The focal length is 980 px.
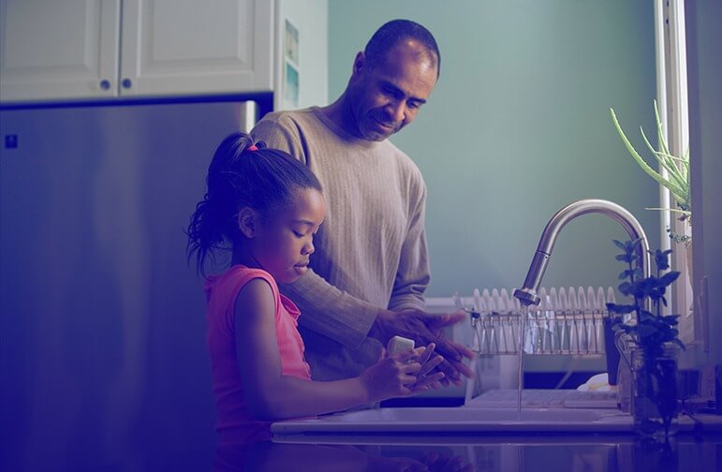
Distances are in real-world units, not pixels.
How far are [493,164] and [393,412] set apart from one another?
5.37ft

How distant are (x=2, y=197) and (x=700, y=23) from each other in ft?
6.63

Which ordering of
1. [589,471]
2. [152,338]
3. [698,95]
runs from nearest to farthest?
[589,471] < [698,95] < [152,338]

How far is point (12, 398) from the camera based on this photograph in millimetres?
2564

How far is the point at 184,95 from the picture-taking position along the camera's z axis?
2596mm

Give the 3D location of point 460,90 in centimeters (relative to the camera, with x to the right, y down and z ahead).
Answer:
(31, -45, 305)

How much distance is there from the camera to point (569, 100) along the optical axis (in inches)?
117

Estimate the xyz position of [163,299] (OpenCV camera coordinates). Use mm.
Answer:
(-504, 161, 2492)

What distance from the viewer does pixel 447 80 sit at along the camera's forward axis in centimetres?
305

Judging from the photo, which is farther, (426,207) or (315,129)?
(426,207)

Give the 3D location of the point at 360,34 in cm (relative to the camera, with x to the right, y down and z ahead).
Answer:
(0, -64, 312)

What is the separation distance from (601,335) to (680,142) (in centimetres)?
69

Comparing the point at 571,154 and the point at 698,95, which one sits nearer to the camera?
the point at 698,95

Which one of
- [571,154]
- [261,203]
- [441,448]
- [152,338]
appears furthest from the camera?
[571,154]

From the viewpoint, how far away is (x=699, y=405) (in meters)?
1.15

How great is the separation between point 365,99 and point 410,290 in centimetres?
42

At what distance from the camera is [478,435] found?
1011mm

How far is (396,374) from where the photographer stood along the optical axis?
1205mm

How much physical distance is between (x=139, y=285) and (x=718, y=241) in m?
1.71

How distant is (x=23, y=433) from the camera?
255cm

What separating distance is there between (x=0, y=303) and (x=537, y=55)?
67.9 inches

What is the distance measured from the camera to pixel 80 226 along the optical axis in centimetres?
257

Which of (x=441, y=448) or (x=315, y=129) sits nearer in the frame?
(x=441, y=448)
